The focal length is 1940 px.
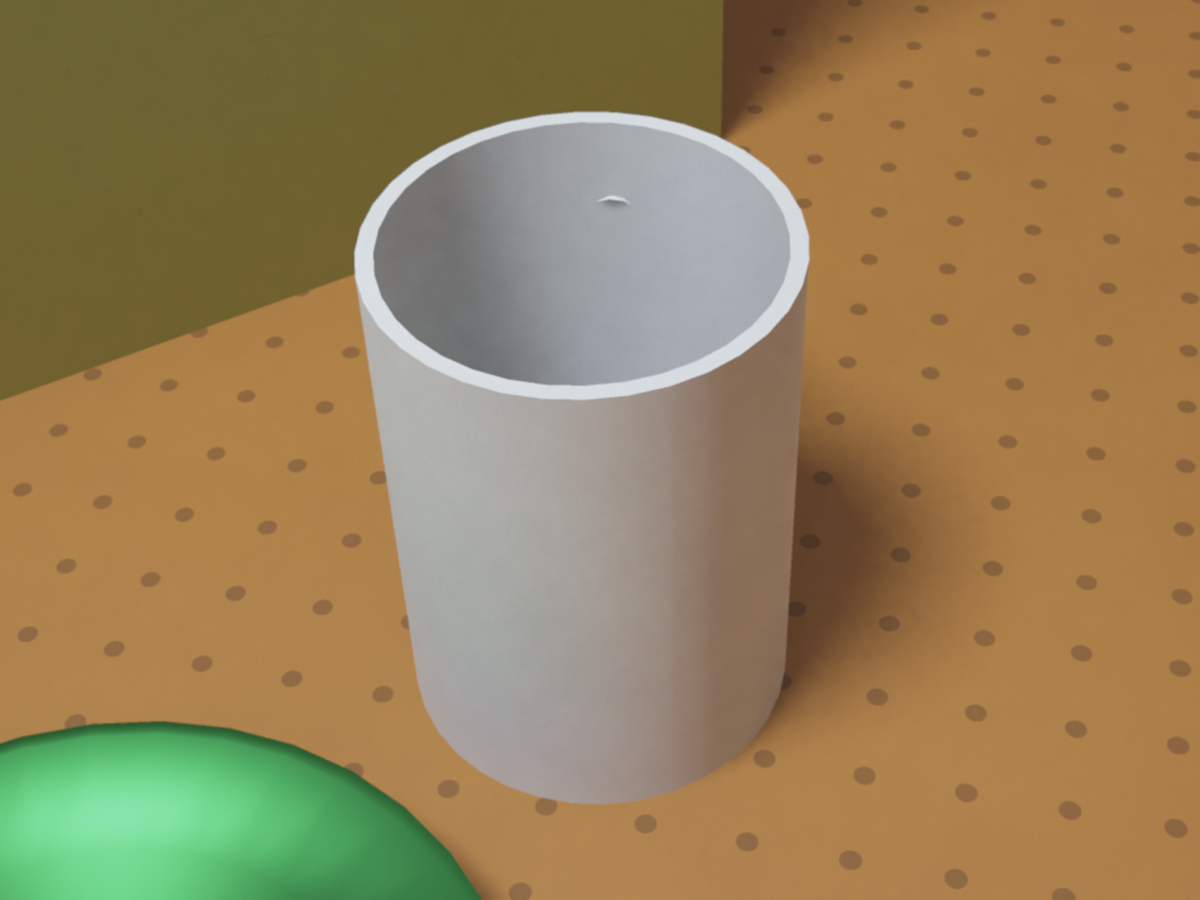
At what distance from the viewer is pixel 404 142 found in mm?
463

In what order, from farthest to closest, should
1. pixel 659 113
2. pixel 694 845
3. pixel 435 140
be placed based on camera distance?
1. pixel 659 113
2. pixel 435 140
3. pixel 694 845

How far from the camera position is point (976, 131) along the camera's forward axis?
0.52 m

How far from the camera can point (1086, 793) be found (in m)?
0.36

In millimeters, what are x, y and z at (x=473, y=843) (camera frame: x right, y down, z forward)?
(-24, 73, 362)

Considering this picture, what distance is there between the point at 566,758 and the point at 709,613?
0.04 m

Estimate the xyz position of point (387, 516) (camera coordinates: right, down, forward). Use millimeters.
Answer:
(-46, 14, 422)

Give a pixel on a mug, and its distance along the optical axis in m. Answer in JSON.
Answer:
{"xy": [593, 501], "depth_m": 0.309}

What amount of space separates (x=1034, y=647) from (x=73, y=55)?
23.3 cm

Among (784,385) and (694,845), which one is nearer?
(784,385)

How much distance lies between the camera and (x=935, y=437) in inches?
17.10

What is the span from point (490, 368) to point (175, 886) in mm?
113

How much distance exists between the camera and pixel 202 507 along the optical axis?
0.43 meters

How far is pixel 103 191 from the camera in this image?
0.43 meters

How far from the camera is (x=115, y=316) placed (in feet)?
1.49

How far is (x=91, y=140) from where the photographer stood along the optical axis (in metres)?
0.42

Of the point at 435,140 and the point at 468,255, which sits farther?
the point at 435,140

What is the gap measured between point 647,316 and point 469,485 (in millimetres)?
74
